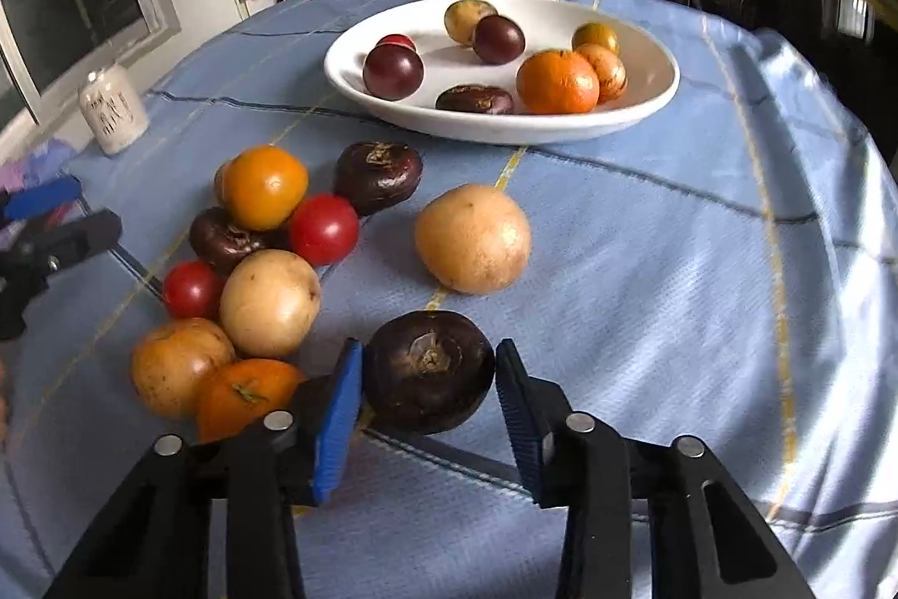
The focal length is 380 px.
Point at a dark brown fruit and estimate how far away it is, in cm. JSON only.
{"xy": [428, 372], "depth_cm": 10.9}
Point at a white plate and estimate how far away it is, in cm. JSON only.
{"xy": [660, 93], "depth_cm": 18.4}
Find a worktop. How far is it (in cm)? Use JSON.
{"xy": [647, 252], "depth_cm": 15.8}
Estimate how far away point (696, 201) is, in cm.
17.4
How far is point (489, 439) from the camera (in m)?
0.118
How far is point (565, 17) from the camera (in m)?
0.300
